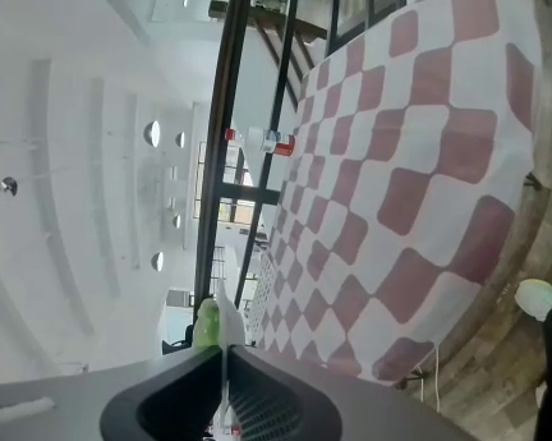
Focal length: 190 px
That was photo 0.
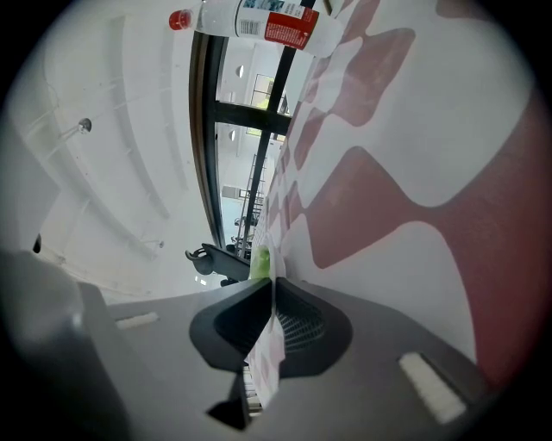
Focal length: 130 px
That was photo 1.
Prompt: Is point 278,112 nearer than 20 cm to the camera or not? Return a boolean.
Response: false

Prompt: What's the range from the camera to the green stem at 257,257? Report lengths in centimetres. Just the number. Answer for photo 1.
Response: 12.3

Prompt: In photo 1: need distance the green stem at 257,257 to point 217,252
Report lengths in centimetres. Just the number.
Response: 79.9

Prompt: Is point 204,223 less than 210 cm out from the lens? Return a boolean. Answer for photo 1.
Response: false

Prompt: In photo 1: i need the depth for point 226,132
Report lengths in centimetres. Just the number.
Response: 497.7

